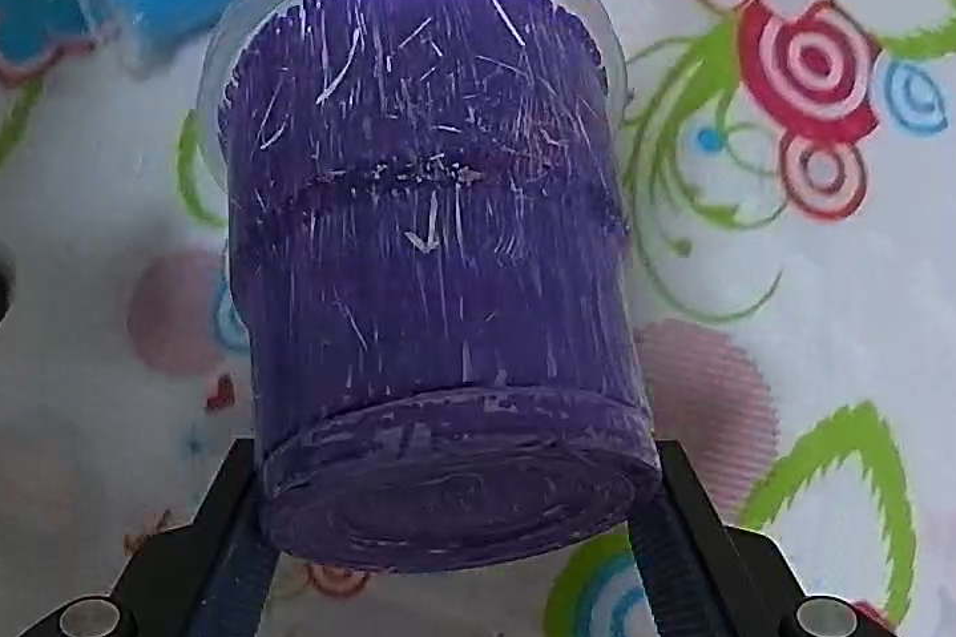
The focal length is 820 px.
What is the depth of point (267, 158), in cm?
10.8
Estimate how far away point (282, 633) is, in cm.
19.2
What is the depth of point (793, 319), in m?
0.21
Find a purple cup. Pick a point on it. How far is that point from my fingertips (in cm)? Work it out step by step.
Where the fingertips would meet: pixel (463, 479), depth ≈ 12.9 cm
Purple cup: pixel (431, 249), depth ≈ 9.4 cm
Forward = object depth − fingertip depth = 9.4 − 12.9 = -3.5 cm
Right of the fingertips ≈ -0.4 cm
Down from the fingertips ≈ -3.7 cm
Straight-line distance = √(forward² + right² + down²) = √((-3.5)² + (-0.4)² + (-3.7)²) = 5.1 cm
